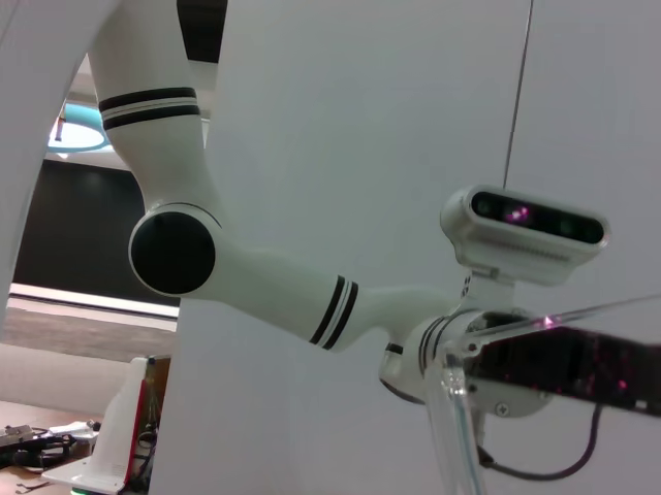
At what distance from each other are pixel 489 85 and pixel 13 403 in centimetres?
371.6

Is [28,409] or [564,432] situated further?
[28,409]

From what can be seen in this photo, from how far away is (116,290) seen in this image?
5091 millimetres

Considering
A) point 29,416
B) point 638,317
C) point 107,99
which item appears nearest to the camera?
point 107,99

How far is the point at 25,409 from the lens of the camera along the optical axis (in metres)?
3.577

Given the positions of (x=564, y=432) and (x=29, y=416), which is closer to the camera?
(x=564, y=432)

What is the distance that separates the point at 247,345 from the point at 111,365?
390.8 centimetres

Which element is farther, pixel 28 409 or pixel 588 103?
pixel 28 409

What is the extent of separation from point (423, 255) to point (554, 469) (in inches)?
11.62

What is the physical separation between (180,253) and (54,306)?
547.0 centimetres

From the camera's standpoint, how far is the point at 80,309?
17.492 feet

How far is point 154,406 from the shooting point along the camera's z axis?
2.313m

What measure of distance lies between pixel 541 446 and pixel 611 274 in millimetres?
221

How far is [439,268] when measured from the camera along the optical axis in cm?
78.8

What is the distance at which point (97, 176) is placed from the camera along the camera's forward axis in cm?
505.8

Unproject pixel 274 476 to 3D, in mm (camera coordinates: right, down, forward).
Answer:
(-77, 280, 771)

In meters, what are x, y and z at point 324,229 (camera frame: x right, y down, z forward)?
(-0.016, -0.026, 0.810)

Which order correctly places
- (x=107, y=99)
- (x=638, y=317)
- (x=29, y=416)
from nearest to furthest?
(x=107, y=99) < (x=638, y=317) < (x=29, y=416)

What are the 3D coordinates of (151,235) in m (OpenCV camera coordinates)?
(-0.136, -0.010, 0.459)

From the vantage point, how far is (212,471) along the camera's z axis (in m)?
0.781

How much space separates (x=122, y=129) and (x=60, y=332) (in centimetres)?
505.6

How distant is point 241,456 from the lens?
0.780 meters

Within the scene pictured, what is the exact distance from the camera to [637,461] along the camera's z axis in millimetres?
733
